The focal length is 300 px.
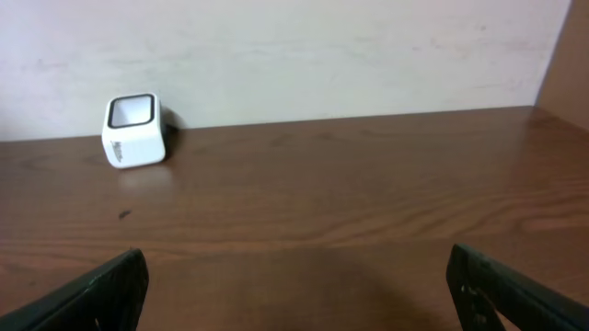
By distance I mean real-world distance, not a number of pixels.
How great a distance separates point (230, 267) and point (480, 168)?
370mm

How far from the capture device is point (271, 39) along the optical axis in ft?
1.730

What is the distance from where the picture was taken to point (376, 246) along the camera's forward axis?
312 mm

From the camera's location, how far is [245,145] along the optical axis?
528 mm

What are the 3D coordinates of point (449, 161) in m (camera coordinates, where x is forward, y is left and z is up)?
(0.448, -0.238, 0.004)

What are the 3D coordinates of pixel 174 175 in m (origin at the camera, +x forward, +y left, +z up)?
(0.455, 0.179, -0.017)

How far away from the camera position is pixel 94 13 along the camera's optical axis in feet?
1.620

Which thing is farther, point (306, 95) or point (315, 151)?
point (306, 95)

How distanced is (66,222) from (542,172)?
2.094ft

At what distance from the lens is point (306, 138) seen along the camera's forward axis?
54.0 cm

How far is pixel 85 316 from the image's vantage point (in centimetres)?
6.9

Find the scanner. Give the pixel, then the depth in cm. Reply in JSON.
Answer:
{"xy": [134, 131], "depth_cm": 46.0}

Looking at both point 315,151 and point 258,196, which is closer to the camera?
point 258,196

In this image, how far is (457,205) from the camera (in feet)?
1.187

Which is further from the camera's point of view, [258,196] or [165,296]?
[258,196]

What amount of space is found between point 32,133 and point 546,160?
0.917 metres

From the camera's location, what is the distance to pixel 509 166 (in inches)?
16.85

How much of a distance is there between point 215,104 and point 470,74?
501 millimetres
